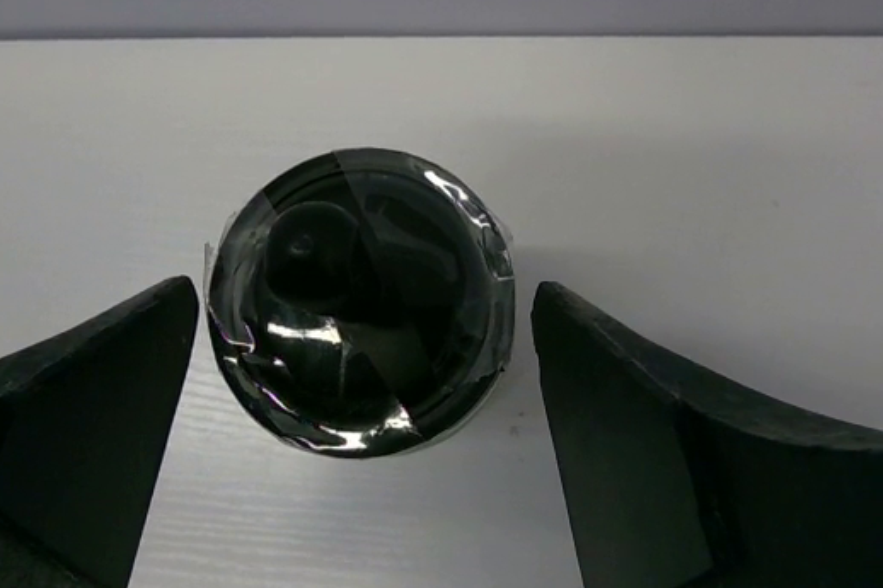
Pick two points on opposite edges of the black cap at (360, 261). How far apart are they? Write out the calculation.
Real span ≈ 5.8 cm
Edges: (360, 149), (360, 457)
Span in pixels = 457 − 149 = 308 px
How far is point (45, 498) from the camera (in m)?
0.086
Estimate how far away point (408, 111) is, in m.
0.251
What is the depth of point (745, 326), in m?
0.215
